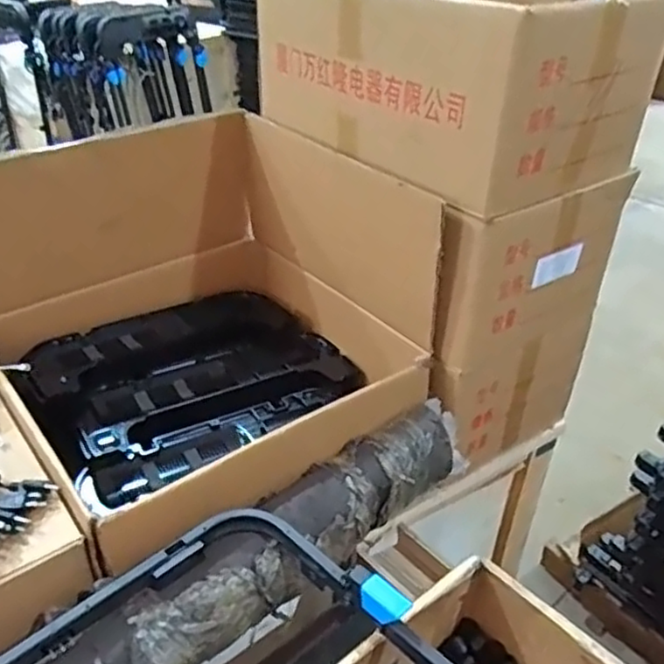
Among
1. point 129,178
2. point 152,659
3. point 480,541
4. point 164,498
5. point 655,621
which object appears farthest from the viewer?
point 655,621

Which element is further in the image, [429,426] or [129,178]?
[129,178]

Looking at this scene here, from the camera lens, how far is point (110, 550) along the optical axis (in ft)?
2.65

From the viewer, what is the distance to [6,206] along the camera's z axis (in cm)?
108.2

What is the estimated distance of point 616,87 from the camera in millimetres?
959

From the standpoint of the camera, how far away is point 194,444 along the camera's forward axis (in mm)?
1101

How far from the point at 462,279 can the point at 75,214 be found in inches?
26.58

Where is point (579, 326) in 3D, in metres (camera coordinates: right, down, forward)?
(0.438, -0.008, 1.231)

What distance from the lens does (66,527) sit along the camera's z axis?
822 millimetres

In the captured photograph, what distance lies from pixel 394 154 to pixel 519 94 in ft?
0.73

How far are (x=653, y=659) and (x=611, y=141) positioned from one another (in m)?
1.28

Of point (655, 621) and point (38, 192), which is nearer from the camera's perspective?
point (38, 192)

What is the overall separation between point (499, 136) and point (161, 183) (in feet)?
2.10

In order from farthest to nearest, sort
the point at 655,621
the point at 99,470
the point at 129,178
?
the point at 655,621
the point at 129,178
the point at 99,470

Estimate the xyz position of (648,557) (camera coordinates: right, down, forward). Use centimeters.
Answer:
(70.5, 50.5, 153.6)

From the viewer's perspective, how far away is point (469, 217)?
37.26 inches

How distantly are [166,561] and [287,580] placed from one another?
156mm

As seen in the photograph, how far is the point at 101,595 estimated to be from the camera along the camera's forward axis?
0.75m

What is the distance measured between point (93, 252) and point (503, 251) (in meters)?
0.73

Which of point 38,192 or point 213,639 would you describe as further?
point 38,192

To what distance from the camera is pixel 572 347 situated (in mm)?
1249

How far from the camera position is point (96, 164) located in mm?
1152

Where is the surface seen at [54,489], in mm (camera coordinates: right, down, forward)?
(-356, 202, 848)
